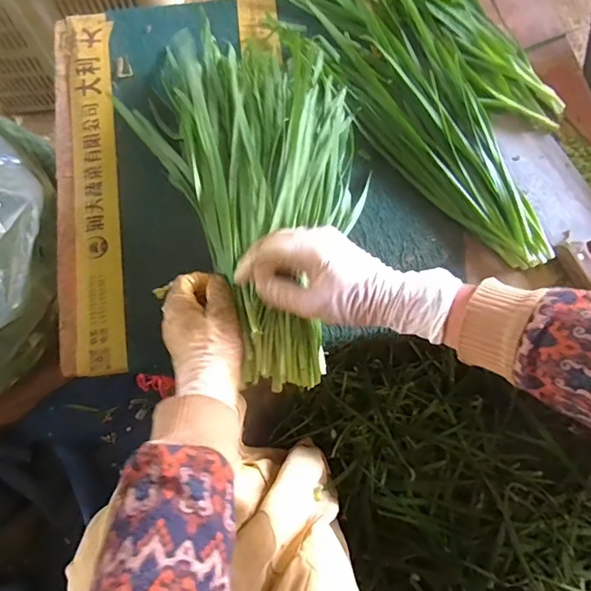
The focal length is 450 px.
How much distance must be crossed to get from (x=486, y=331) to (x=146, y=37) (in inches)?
21.97

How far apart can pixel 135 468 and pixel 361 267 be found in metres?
0.215

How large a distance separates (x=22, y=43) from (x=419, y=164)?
0.667 m

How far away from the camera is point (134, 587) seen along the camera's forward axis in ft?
0.755

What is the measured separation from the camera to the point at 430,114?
54.0 centimetres

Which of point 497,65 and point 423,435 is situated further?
point 423,435

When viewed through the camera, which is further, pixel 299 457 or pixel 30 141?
pixel 30 141

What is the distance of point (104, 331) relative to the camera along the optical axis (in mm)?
478

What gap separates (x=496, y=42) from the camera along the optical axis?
57.3cm

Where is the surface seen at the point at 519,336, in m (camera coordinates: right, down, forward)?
(0.146, 0.027, 0.302)

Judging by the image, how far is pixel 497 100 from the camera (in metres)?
0.566

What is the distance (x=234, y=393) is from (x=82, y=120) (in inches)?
16.25

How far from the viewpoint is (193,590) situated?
24.1cm

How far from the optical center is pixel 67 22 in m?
0.576

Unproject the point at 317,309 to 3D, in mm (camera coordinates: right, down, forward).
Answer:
(17, 10, 349)

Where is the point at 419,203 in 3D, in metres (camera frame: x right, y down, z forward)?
(0.147, -0.110, 0.544)

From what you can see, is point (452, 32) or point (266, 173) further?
point (452, 32)

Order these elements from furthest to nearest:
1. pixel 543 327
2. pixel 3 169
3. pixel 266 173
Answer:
pixel 3 169
pixel 266 173
pixel 543 327

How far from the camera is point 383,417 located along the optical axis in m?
0.696

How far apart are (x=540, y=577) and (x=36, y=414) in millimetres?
780

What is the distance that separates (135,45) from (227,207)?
0.317 meters

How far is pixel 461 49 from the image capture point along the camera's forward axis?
57.4 centimetres

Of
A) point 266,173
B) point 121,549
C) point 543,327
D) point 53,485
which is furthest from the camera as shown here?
point 53,485
